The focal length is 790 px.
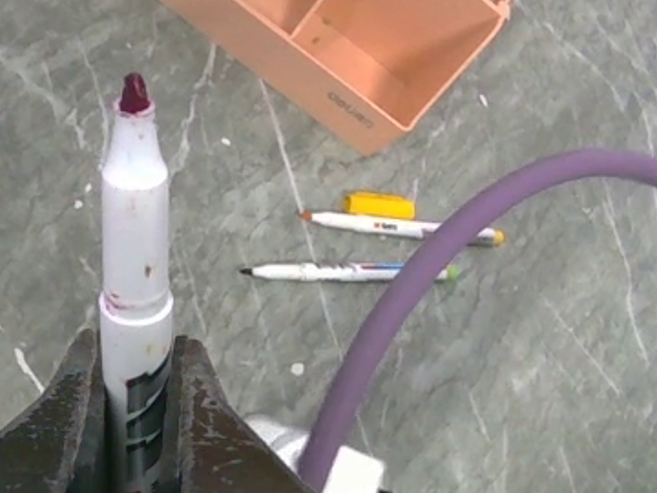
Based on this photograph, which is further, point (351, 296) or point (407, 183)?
point (407, 183)

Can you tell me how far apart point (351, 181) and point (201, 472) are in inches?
15.71

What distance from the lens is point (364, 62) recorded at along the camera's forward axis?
0.498m

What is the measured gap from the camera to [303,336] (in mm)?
434

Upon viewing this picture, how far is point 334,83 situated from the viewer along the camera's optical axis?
0.437 meters

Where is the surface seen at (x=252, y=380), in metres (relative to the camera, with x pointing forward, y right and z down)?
(0.413, -0.041, 0.070)

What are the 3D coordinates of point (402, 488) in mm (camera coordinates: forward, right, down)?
(441, 38, 132)

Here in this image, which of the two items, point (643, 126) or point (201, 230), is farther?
point (643, 126)

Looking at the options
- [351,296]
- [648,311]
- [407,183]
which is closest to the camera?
[351,296]

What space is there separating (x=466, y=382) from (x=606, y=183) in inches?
7.37

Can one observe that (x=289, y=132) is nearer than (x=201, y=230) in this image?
No

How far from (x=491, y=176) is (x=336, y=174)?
113 mm

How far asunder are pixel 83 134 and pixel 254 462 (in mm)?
348

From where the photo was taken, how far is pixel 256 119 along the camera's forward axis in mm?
453

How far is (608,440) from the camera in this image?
519 millimetres

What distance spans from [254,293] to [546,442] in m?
0.203

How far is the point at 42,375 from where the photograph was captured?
360mm

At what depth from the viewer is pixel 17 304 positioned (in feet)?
1.189

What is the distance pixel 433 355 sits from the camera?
47.2cm

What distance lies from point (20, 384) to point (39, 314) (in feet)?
0.114

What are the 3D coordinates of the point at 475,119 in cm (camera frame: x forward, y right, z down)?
(53.3, 9.1, -8.1)

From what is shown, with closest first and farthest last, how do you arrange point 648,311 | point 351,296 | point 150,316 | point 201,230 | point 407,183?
1. point 150,316
2. point 201,230
3. point 351,296
4. point 407,183
5. point 648,311

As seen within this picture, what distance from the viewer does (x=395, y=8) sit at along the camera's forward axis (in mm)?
461
